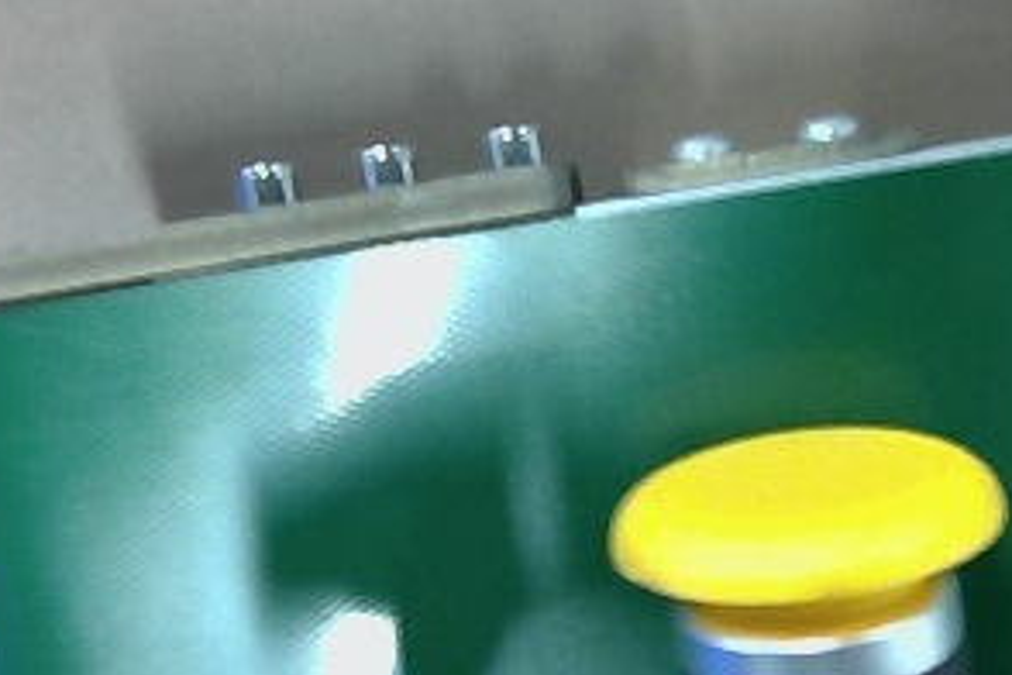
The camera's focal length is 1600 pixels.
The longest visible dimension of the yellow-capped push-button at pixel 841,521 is 1.7 in.
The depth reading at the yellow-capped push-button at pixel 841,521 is 6.6 in.
